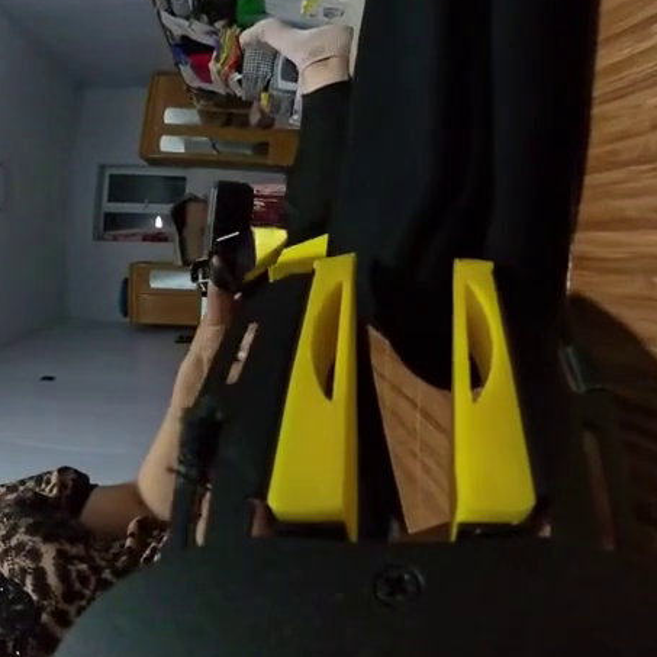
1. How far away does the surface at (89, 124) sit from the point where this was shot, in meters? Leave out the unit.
4.73
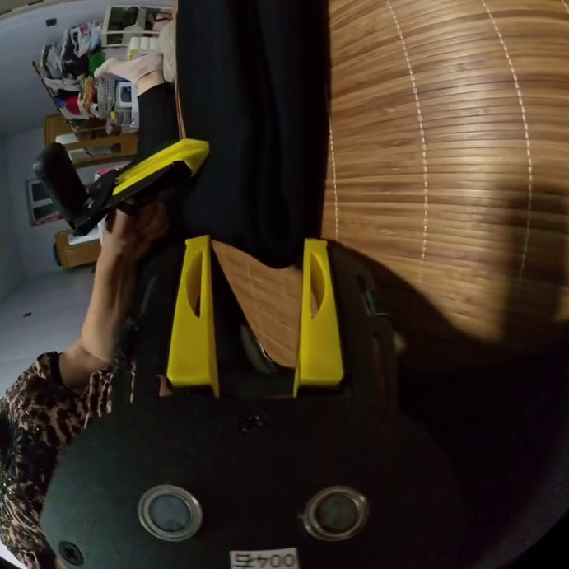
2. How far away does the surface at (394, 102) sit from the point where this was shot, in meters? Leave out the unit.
0.10
